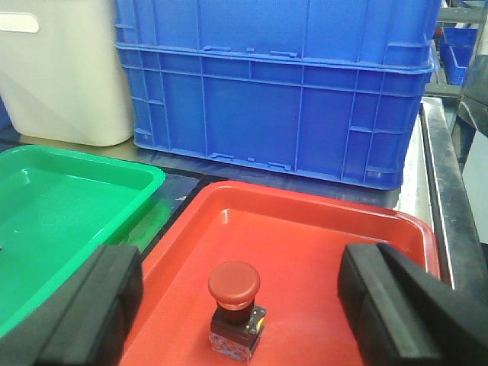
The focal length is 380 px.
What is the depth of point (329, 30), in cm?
43.4
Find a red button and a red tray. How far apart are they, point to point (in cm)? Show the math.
Red button: pixel (234, 281), depth ~ 27.2 cm
Red tray: pixel (290, 234), depth ~ 42.8 cm
Difference across the image ~ 6.1 cm
Depth difference = 42.8 - 27.2 = 15.6 cm
Total distance = sqrt(difference across the image**2 + depth difference**2) = sqrt(6.1**2 + 15.6**2) = 16.8 cm
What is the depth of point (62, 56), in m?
0.54
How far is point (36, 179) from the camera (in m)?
0.54
